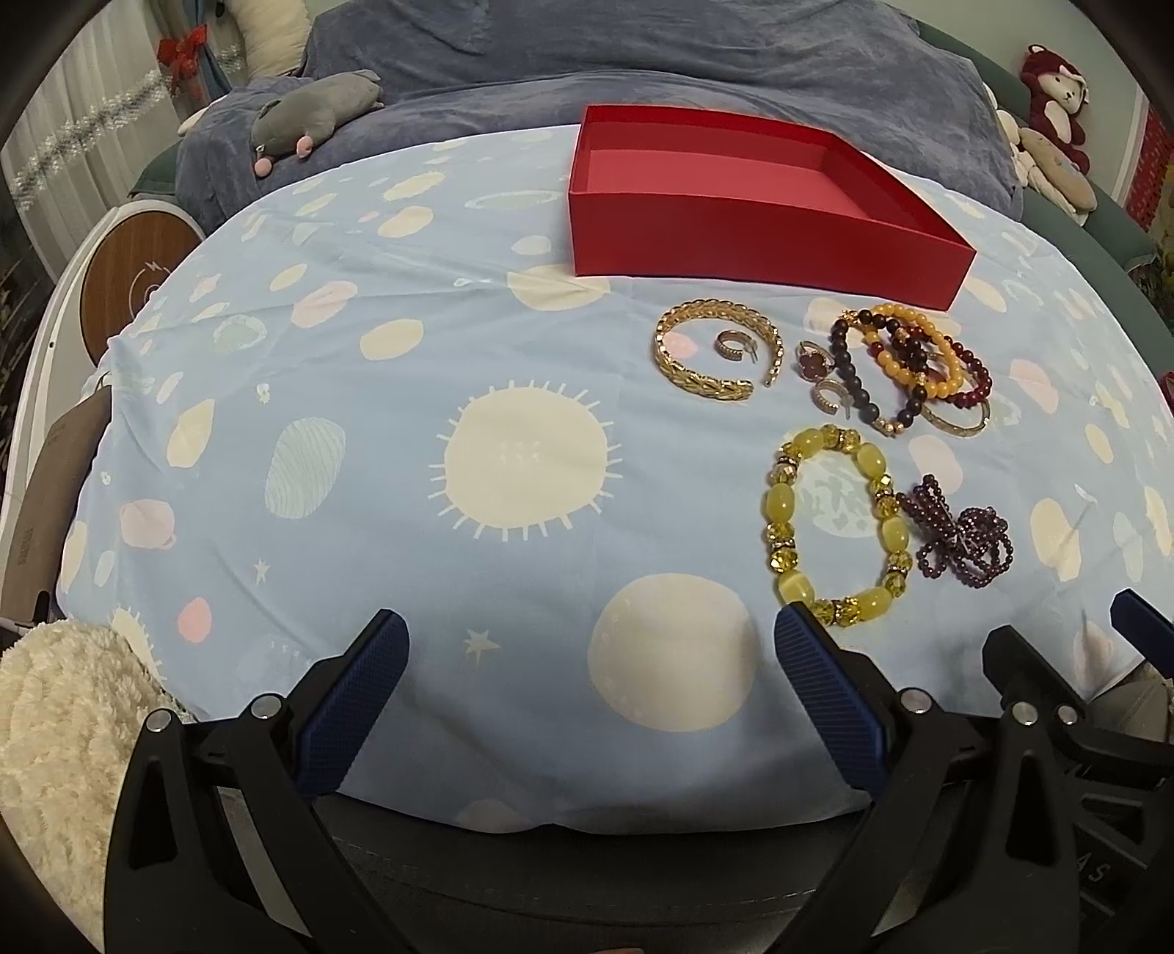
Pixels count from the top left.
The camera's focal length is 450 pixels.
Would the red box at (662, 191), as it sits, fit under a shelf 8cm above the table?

Yes.

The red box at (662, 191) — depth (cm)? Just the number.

28.2

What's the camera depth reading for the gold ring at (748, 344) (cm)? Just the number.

18.7

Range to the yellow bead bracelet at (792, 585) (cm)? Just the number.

12.8

